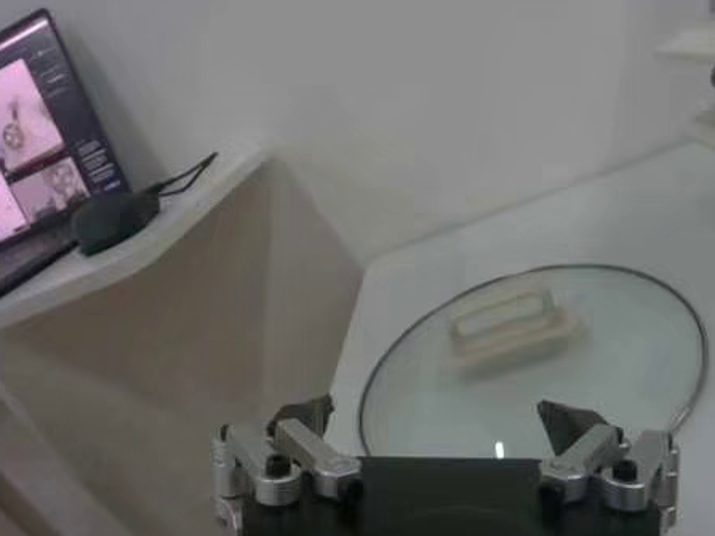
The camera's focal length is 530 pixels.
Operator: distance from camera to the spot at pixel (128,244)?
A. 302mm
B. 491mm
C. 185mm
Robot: B.
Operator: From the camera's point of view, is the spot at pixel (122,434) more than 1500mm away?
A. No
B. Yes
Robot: A.
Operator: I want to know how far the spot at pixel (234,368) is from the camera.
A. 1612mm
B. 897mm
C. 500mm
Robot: B.
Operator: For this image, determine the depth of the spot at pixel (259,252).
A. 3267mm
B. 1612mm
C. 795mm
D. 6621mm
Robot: C.
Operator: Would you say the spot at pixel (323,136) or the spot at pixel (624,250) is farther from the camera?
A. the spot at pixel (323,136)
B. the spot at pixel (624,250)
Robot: A.
